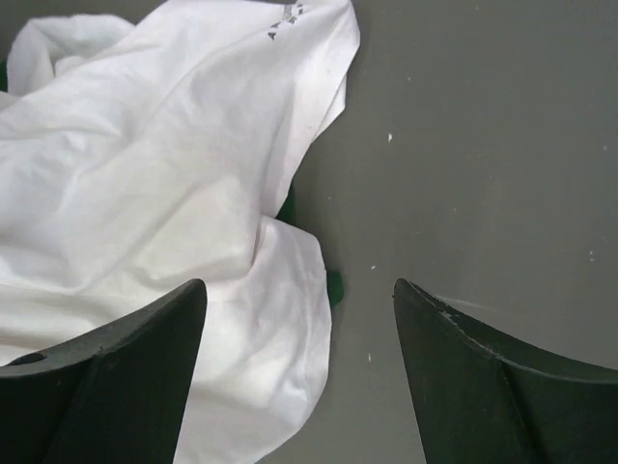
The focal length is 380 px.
**Question:** What's the depth of the surface at (410, 203) in this frame, in cm? Leave out the unit.
**Answer:** 30.6

**Question:** Report the depth value at the surface at (379, 430). (Unit: cm) Leave out the unit.
**Answer:** 30.0

**Question:** Estimate how far from the lens the surface at (616, 350) is. (Unit: cm) Leave out the unit.
**Answer:** 28.9

**Question:** Figure out whether the surface at (148, 125) or the surface at (323, 26) is nearer the camera.
**Answer:** surface at (148, 125)

**Question:** does the surface at (72, 396) sit closer to the lens than the surface at (220, 174) does
**Answer:** yes

**Question:** Roughly how far is the surface at (220, 174) from the surface at (323, 26) in the actual scene, in cm? Leave out the unit.
**Answer:** 14.7

